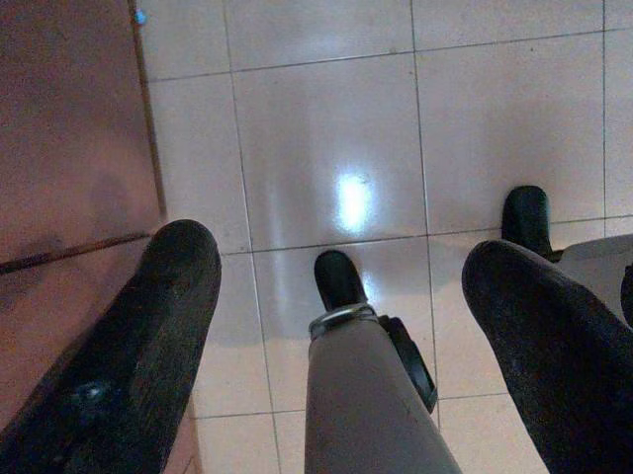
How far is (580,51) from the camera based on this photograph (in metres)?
0.610

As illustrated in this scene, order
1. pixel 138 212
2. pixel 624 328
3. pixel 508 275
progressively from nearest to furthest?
pixel 624 328, pixel 508 275, pixel 138 212

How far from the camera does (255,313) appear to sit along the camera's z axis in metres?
0.694

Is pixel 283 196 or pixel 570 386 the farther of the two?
pixel 283 196

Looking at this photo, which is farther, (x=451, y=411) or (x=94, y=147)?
(x=451, y=411)

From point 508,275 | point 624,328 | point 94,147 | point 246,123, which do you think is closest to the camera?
point 624,328

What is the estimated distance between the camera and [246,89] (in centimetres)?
63.2

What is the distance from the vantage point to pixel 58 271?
382mm

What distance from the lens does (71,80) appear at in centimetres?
42.8

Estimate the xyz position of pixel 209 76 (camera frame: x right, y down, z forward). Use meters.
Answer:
(-0.172, -0.256, 0.632)

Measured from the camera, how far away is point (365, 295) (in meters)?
0.674

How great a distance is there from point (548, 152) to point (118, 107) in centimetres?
65.0

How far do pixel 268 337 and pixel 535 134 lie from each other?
0.561m

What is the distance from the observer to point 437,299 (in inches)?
26.65

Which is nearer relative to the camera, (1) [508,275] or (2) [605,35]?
(1) [508,275]

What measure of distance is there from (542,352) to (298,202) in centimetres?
60.0

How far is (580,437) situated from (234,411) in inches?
29.20

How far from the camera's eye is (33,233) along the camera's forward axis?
35.0 centimetres

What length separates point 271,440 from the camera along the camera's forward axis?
0.725 m

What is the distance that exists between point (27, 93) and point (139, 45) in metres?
0.298

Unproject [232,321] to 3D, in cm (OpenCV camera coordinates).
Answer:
(-14.8, 15.0, 69.7)

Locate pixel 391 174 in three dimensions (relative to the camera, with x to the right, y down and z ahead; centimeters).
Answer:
(12.2, -10.2, 64.9)

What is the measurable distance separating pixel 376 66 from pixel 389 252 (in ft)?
0.985
